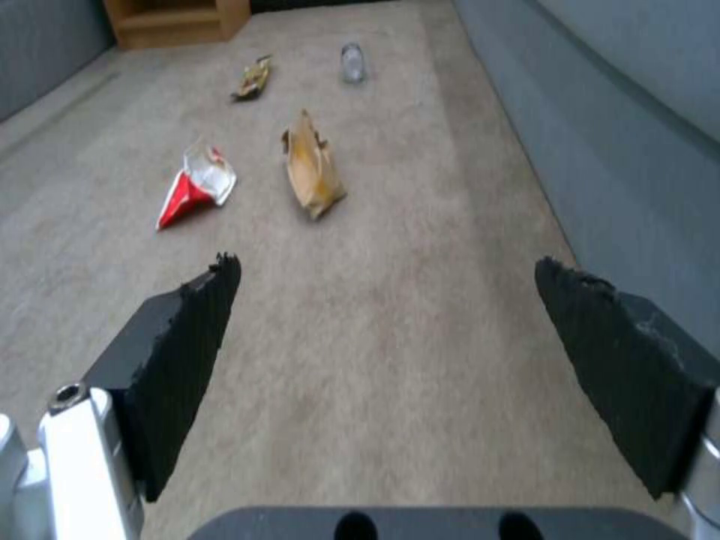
Prompt: In this picture, how far from the camera is the point at [43, 66], in cm?
Response: Looks like 105.4 cm.

Prompt: What's the distance to the point at [41, 295] from the camera position, in cm?
Response: The point at [41, 295] sits about 50.6 cm away.

Prompt: The point at [43, 66] and the point at [174, 113]: distance, in cm?
Response: Approximately 50.5 cm.

Prompt: distance from the point at [501, 73] to the point at [31, 308], in cm?
Response: Looks like 85.9 cm.

Prompt: Is the point at [31, 308] farther from the camera than the point at [501, 73]?
Response: no

